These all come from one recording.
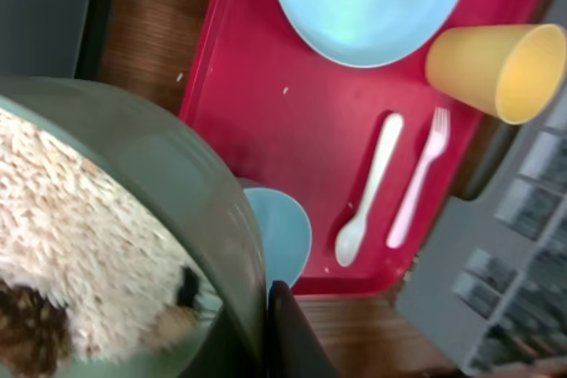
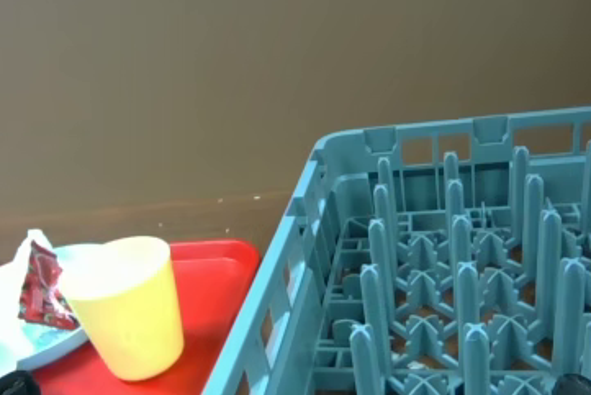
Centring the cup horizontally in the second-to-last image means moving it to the left.
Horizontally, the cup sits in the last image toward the left.
